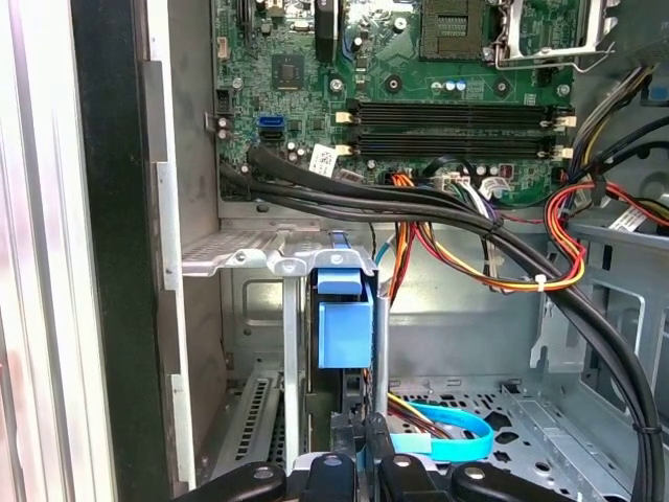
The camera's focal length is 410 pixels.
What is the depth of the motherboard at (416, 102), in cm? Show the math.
Real size ≈ 24.1 cm
Edge pixels: (216, 102), (569, 102)
Apparent size = 569 - 216 = 353 px
Depth = focal length · real size / apparent size = 410 · 24.1 / 353 = 28.0 cm
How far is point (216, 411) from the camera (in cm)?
26.7
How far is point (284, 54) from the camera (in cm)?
27.4
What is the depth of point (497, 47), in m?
0.274
